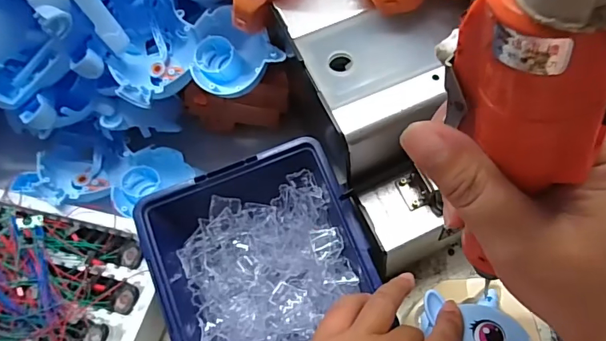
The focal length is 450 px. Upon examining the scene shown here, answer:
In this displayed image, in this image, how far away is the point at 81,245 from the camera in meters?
0.382

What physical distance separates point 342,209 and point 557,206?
0.646 feet

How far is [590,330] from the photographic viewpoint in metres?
0.154

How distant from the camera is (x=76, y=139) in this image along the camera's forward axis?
0.453 metres

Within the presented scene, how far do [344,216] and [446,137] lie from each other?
0.636 feet

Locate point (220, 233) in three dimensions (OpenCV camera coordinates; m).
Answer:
(-0.062, 0.050, 0.361)

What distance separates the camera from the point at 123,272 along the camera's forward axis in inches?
14.67

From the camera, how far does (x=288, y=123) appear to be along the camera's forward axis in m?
0.441

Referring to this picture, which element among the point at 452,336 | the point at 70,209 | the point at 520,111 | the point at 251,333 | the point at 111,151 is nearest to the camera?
the point at 520,111

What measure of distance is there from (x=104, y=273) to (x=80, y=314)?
3.3 centimetres

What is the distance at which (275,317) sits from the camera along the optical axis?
0.338 m

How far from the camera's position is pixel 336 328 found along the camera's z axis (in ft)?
0.790

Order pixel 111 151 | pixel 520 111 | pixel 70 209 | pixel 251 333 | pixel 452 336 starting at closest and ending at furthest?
pixel 520 111 → pixel 452 336 → pixel 251 333 → pixel 70 209 → pixel 111 151

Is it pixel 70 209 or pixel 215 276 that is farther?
pixel 70 209

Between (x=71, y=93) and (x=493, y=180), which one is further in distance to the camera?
(x=71, y=93)

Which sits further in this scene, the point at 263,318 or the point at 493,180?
the point at 263,318

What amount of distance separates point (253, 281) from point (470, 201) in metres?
0.242

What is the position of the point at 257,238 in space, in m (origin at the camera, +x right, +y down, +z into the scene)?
(-0.034, 0.055, 0.363)

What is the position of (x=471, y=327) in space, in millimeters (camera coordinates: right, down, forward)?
(105, 98, 261)

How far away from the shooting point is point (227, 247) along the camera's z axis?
0.359 m

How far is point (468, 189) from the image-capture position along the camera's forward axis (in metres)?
0.141

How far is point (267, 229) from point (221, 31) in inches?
6.26

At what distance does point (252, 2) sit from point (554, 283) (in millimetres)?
263
